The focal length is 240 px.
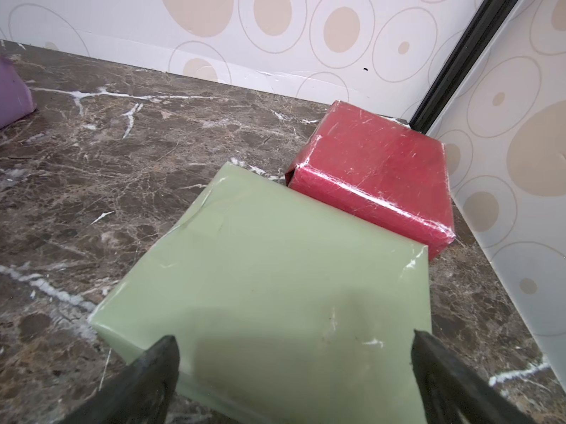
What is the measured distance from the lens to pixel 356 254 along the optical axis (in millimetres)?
156

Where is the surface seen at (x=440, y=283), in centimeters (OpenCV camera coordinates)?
(16.1, 6.8, 23.5)

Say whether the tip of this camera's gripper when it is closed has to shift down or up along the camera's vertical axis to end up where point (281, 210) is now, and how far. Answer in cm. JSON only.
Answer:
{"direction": "up", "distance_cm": 5.1}

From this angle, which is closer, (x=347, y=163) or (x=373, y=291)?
(x=373, y=291)

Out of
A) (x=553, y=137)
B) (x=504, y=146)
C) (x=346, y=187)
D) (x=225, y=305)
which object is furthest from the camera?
(x=504, y=146)

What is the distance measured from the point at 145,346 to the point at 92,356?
0.255 ft

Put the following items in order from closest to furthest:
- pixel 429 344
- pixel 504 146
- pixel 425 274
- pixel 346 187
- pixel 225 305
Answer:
pixel 429 344, pixel 225 305, pixel 425 274, pixel 346 187, pixel 504 146

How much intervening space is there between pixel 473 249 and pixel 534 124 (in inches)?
6.96

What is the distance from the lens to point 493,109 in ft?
1.126

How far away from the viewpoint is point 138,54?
0.403 m

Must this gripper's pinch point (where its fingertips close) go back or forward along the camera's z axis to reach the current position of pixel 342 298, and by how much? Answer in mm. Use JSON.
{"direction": "forward", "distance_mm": 43}

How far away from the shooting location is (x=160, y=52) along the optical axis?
40.1 cm

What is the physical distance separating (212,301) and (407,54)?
0.476 metres

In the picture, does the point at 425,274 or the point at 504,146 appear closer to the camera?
the point at 425,274

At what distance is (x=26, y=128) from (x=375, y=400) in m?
0.383

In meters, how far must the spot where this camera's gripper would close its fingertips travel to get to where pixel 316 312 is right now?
0.039

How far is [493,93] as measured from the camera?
0.345 metres

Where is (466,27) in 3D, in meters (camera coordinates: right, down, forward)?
(0.299, -0.280, 0.368)

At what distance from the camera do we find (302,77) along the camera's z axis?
42.9 centimetres

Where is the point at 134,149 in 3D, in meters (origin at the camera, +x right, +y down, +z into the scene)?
(-0.162, -0.064, 0.270)

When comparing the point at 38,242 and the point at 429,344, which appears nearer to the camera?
the point at 429,344

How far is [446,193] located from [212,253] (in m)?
0.193

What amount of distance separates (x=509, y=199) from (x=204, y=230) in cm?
39.4

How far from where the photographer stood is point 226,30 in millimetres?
381

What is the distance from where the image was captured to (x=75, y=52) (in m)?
0.399

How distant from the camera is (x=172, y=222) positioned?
224 mm

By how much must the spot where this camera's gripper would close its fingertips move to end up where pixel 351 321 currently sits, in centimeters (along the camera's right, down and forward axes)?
(3.3, 0.7, 3.6)
